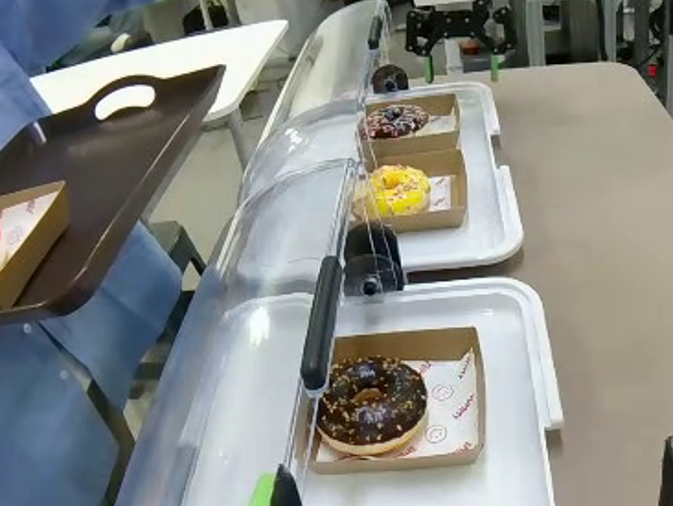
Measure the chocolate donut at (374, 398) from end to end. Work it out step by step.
Physical size: about 8.2 cm
Opposite edges: (320, 405), (425, 405)
Size in the image = 425 - 320 = 105 px
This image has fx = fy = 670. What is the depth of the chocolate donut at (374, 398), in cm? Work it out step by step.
Distance from the camera = focal length * physical size / size in the image = 670 * 8.2 / 105 = 52.3 cm
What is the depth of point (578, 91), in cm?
99.8
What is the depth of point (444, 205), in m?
0.762
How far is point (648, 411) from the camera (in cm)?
51.1
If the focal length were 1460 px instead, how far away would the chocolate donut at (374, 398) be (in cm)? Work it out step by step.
Distance from the camera = focal length * physical size / size in the image = 1460 * 8.2 / 105 = 114.0 cm
